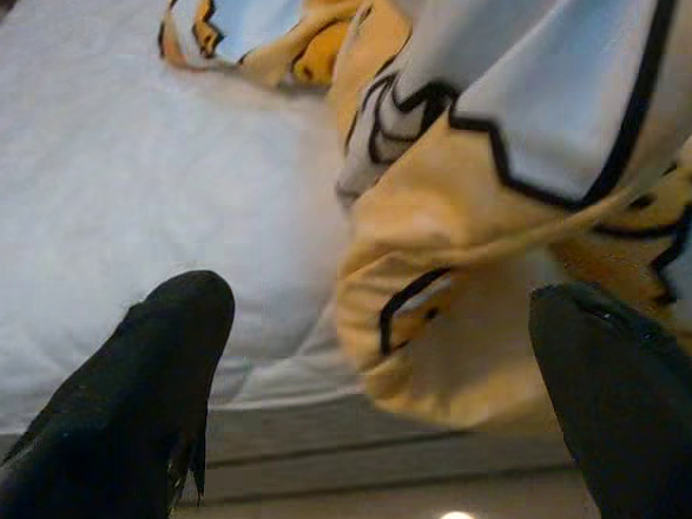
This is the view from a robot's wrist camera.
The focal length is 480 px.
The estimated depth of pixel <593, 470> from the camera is 7.8 cm.
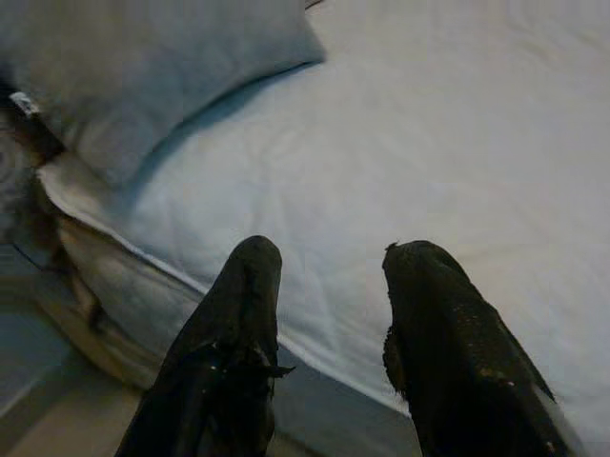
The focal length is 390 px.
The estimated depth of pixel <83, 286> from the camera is 57.8 cm.
